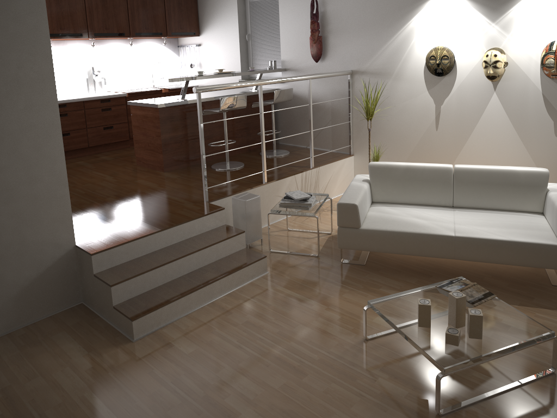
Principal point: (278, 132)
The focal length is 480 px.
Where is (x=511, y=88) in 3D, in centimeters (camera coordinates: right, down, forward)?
(222, -42, 454)

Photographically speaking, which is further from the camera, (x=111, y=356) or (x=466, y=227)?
(x=466, y=227)

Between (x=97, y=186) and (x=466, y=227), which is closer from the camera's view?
(x=466, y=227)

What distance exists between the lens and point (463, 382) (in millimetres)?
2552

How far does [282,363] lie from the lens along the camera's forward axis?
2773mm

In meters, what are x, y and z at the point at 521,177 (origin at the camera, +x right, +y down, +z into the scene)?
(2.00, 0.37, 3.92)

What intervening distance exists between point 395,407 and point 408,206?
1972 millimetres

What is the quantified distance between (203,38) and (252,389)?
19.6ft

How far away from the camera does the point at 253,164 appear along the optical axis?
5.69 metres

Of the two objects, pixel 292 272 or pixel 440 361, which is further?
pixel 292 272

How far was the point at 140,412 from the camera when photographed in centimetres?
244

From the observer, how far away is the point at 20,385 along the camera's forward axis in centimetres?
268

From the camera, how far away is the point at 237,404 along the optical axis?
2.47m

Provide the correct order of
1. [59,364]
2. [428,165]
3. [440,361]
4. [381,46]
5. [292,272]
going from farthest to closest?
[381,46], [428,165], [292,272], [59,364], [440,361]

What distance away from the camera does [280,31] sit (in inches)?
255

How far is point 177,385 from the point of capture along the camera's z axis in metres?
2.62

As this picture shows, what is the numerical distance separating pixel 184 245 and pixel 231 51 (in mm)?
4069

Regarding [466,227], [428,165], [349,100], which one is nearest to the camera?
[466,227]

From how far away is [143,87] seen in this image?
749 centimetres

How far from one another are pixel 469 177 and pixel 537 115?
1017 mm

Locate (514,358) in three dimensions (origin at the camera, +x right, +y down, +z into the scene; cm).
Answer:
(135, 129, 272)

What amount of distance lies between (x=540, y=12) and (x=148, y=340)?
417cm

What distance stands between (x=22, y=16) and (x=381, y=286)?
124 inches
